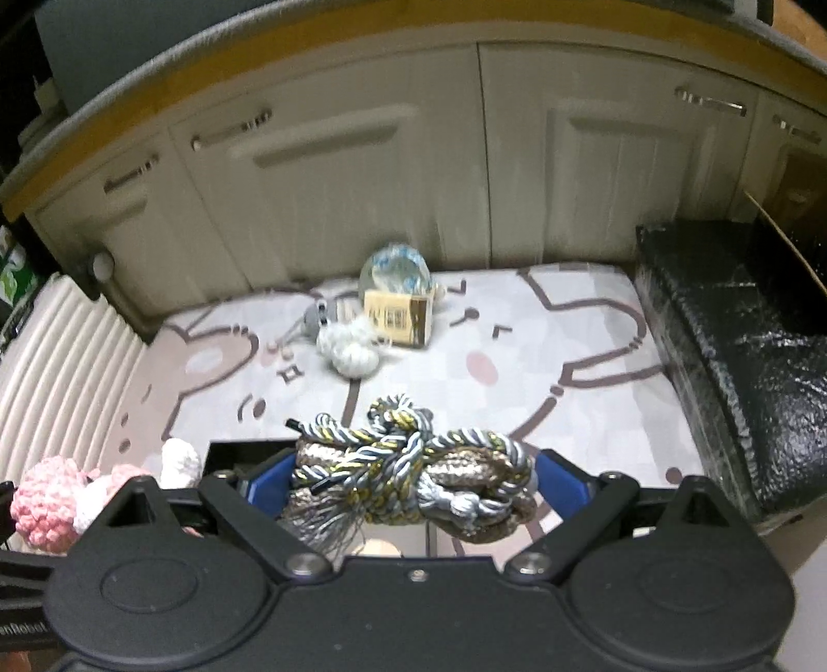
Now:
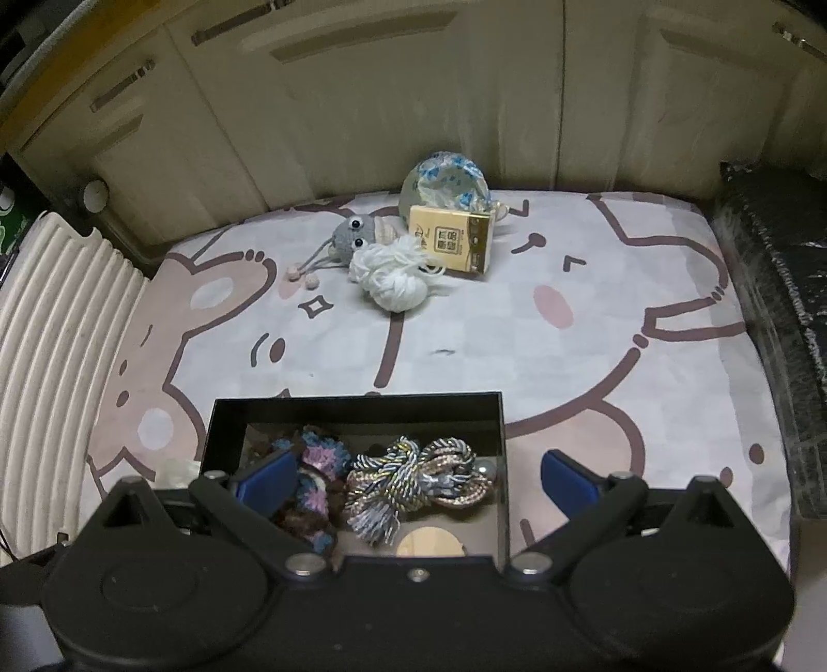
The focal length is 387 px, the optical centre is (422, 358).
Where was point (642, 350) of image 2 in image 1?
[558, 398]
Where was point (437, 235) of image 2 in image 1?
[386, 314]
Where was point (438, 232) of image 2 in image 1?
[386, 312]
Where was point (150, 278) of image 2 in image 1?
[148, 344]
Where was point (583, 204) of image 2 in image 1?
[513, 279]
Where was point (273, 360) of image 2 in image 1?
[256, 416]
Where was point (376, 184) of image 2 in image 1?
[340, 270]
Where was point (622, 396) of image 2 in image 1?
[538, 436]
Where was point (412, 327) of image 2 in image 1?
[367, 390]
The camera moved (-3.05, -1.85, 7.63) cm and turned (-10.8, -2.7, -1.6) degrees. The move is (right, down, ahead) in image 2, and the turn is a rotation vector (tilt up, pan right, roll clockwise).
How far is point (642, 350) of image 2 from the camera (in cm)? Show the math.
In image 1: (558, 398)
Lens distortion: too large to triangulate
Depth ≈ 28.1 cm
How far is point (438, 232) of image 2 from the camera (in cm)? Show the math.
In image 1: (386, 312)
Lens distortion: small
Corrected for the turn = (386, 312) rotated by (10.8, 2.7, 1.6) degrees = (406, 235)
Shift in x = 406 - 438 = -32 px
Pixels from centre = 406 - 422 = -16 px
Depth = (focal length × move right - pixels from centre × move ahead) / shift = (387 × (-3.05) - (-16) × 7.63) / (-32) = (-1180.35 - (-122.08)) / (-32) = -1058.27 / (-32) = 33.1 cm
